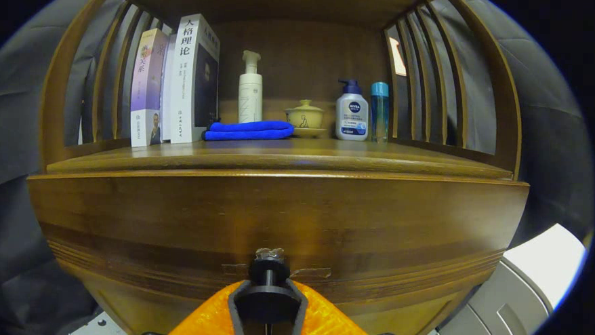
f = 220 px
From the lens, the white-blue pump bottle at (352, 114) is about 41.1 centimeters away.
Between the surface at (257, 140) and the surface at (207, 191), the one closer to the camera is the surface at (207, 191).
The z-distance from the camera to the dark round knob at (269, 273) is 13.3 centimeters.
